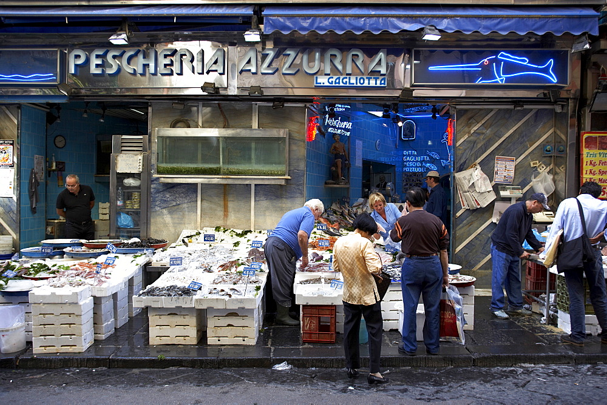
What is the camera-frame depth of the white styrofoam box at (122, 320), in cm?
706.6
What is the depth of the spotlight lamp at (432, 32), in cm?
797.3
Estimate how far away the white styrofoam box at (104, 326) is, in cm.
648.0
